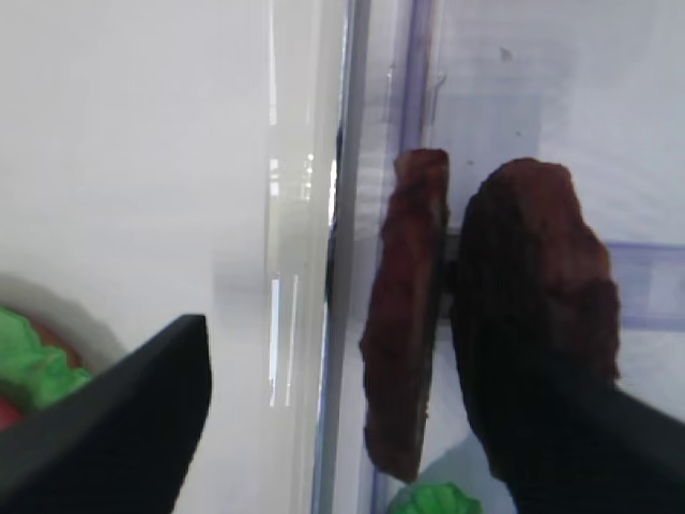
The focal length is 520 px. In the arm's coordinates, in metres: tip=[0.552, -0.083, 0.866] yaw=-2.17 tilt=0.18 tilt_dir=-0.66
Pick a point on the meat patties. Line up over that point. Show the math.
Meat patties: pixel (488, 320)
Going straight down, the gripper lands at: (340, 265)
Error right in the picture ≈ 0.032 m
Error up in the picture ≈ 0.008 m, ignoring height (the point only appears below the landing spot because of the viewpoint)
Picture right, in the arm's axes = (cos(yaw), sin(yaw)) = (cos(-2.17), sin(-2.17)) = (-0.564, -0.826)
Picture up, in the arm's axes = (-sin(yaw), cos(yaw)) = (0.826, -0.564)
Move = error right × picture right + error up × picture up = 0.032 × (-0.564, -0.826) + 0.008 × (0.826, -0.564) = (-0.011, -0.031) m
Target = tip + move = (0.552, -0.083) + (-0.011, -0.031) = (0.541, -0.114) m
Length of the move = √((-0.011)² + (-0.031)²) = 0.033 m
Lined up before moving (within 0.02 m)? 0.033 ≥ 0.02, so no
